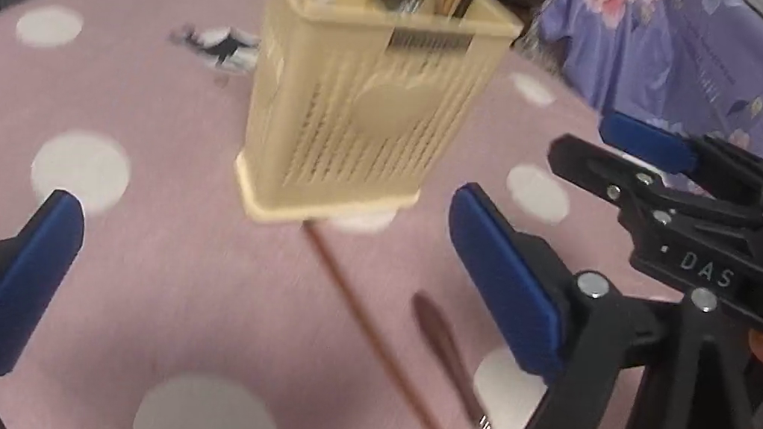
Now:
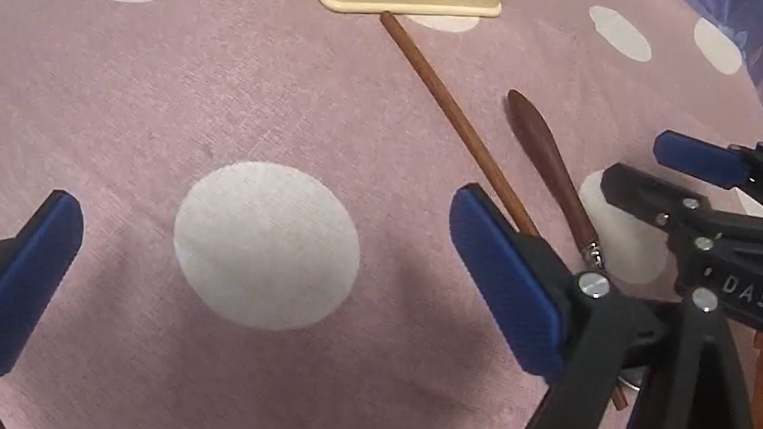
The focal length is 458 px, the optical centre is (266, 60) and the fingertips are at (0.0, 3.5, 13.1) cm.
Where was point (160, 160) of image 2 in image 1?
[115, 373]
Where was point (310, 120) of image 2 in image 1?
[237, 334]
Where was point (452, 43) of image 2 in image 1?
[369, 243]
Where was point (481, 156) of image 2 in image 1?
[386, 356]
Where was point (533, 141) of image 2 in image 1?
[433, 338]
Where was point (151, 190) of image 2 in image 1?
[111, 399]
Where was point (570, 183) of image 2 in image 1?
[465, 371]
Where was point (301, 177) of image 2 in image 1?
[230, 389]
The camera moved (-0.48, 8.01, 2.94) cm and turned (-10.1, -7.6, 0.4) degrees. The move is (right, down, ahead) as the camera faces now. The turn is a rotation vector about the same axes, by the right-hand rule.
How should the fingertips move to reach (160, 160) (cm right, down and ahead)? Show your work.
Match in image 1: (115, 373)
Lens distortion: too large to triangulate
Depth ≈ 18.0 cm
Right of the camera ≈ -4.3 cm
Down from the camera ≈ 4.1 cm
Offset = (right, down, depth) - fingertips = (-4.3, 4.1, 18.0) - (0.0, 3.5, 13.1) = (-4.3, 0.6, 4.9) cm
Between the fingers? no
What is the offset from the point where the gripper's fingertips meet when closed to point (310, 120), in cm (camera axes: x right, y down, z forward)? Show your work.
Match in image 1: (237, 334)
Lens distortion: too large to triangulate
Depth ≈ 20.4 cm
Right of the camera = (x - centre x) × depth / focal length = (310 - 266) × 20.4 / 458 = 2.0 cm
Down from the camera = (y - centre y) × depth / focal length = (120 - 60) × 20.4 / 458 = 2.7 cm
Offset = (right, down, depth) - fingertips = (2.0, 2.7, 20.4) - (0.0, 3.5, 13.1) = (2.0, -0.8, 7.3) cm
Between the fingers? no
